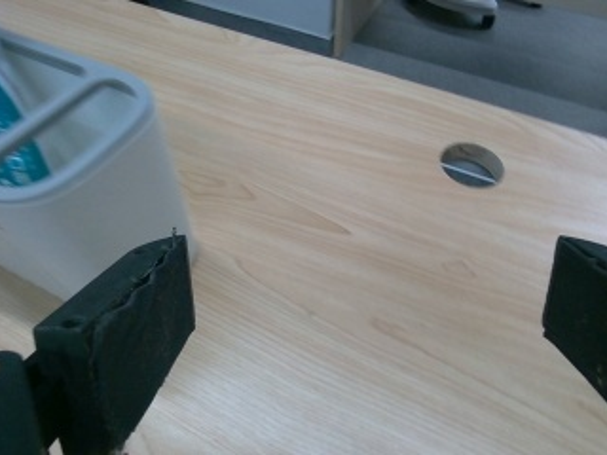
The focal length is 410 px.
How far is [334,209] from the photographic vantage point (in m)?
0.29

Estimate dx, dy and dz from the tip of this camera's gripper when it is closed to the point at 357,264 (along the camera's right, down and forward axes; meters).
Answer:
(0.018, 0.017, 0.148)

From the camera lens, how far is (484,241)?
0.27 meters

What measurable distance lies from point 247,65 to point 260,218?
0.19m

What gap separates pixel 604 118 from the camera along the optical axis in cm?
126.8

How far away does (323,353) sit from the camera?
22.5 centimetres

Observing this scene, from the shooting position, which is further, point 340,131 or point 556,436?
point 340,131

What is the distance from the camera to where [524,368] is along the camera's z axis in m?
0.22

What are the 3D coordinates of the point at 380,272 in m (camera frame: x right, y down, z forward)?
(0.048, 0.028, 0.255)

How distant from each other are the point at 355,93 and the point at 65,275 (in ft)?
0.90

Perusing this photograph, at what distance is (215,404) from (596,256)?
187 millimetres

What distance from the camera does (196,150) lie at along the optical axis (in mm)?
322

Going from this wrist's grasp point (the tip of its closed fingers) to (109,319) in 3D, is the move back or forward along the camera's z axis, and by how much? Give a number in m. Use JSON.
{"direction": "back", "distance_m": 0.048}

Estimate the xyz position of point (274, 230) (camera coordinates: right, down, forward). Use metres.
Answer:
(-0.019, 0.002, 0.275)

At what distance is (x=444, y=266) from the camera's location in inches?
10.15

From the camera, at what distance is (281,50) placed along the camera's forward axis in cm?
41.0

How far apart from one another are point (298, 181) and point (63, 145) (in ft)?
0.48

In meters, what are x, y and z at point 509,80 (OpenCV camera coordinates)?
(0.725, -0.518, 1.394)

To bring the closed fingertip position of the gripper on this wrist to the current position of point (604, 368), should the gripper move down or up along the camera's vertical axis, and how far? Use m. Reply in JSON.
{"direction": "down", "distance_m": 0.020}

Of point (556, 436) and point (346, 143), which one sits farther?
point (346, 143)

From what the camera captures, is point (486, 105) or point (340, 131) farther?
point (486, 105)

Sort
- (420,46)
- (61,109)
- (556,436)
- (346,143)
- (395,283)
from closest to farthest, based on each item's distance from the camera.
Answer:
1. (61,109)
2. (556,436)
3. (395,283)
4. (346,143)
5. (420,46)

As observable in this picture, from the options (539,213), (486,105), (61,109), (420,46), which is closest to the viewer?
(61,109)

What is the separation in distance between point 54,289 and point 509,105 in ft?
4.66

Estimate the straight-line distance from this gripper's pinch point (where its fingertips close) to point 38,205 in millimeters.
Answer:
114

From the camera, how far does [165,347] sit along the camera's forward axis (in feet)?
0.27

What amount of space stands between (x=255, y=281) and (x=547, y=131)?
0.917 feet
